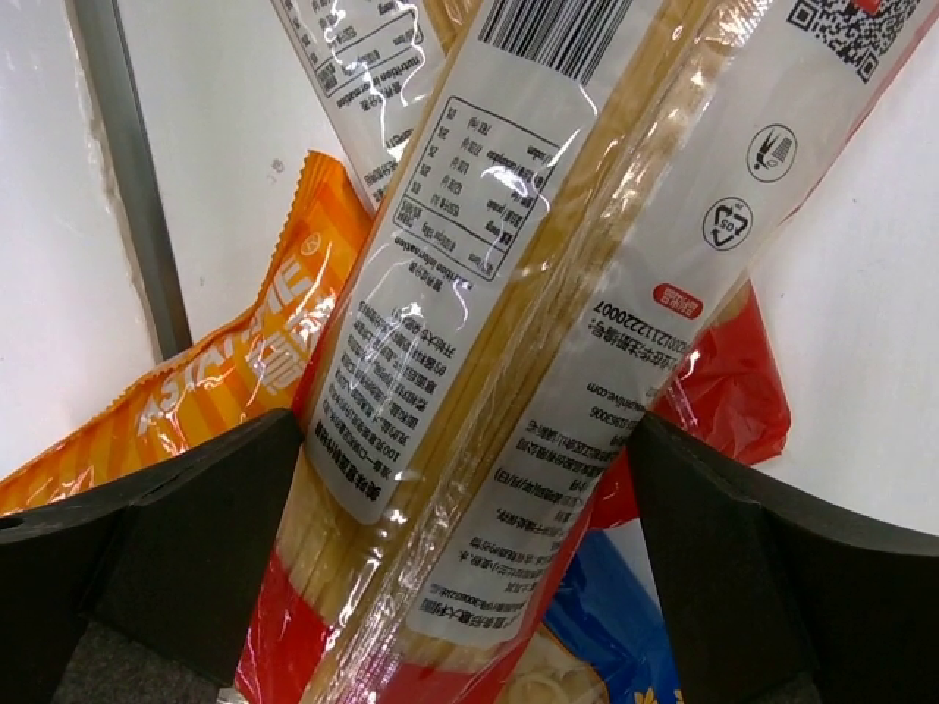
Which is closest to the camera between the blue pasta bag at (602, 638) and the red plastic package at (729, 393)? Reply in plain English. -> Of the blue pasta bag at (602, 638) and the red plastic package at (729, 393), the shallower in depth is the red plastic package.
